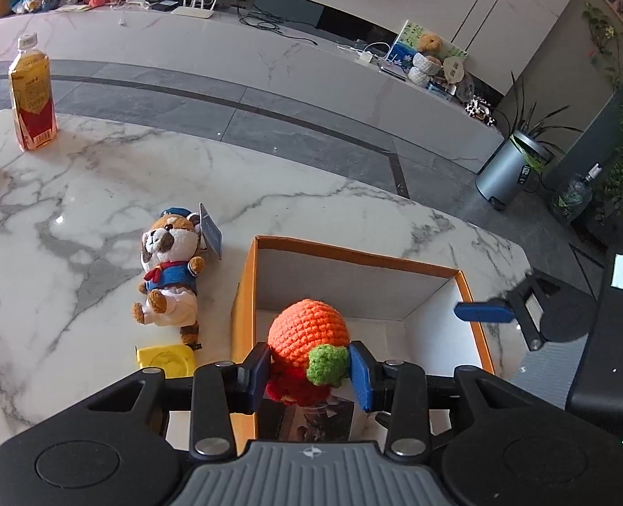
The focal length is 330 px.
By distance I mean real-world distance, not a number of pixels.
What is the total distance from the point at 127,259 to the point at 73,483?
0.325 m

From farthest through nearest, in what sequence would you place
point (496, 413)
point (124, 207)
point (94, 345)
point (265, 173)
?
point (265, 173) → point (124, 207) → point (94, 345) → point (496, 413)

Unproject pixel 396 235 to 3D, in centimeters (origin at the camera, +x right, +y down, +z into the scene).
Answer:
(13.0, -2.7, 50.1)

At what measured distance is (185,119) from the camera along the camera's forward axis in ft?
3.841

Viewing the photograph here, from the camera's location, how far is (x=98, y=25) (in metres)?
1.108

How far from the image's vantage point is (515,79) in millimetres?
1508

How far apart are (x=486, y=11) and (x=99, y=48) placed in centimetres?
199.6

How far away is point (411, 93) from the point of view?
1.472 metres

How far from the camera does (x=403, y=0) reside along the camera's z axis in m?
1.275

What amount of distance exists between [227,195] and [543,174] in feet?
8.181

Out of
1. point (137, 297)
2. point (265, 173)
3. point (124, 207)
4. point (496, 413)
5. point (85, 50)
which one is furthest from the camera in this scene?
point (85, 50)

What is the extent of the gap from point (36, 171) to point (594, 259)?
3189 mm

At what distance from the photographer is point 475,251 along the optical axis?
563 mm

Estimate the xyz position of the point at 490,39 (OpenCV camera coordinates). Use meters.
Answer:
(0.970, -1.186, 1.359)

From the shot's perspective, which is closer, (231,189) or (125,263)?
(125,263)

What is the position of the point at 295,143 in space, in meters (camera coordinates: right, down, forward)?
(-0.066, -0.445, 1.302)

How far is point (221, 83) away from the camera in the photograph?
1421 millimetres

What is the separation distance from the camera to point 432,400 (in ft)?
0.294

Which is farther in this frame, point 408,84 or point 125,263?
point 408,84

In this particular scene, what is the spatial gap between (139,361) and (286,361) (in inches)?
7.20

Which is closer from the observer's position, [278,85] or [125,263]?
[125,263]

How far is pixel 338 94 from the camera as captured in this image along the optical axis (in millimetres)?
1498

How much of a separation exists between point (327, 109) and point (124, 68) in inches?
42.13
